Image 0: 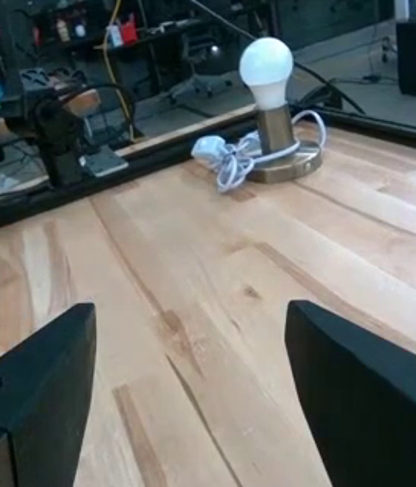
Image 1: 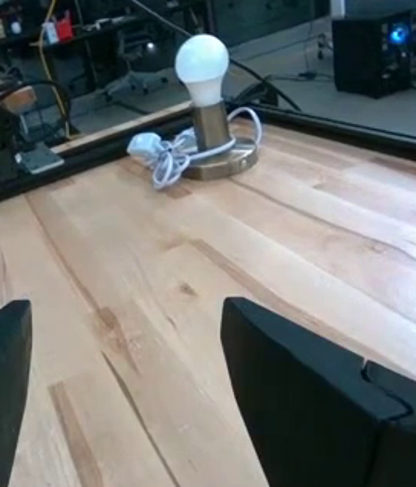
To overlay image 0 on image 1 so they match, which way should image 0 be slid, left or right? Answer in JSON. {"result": "left"}
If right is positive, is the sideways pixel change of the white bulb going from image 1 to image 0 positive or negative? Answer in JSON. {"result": "positive"}
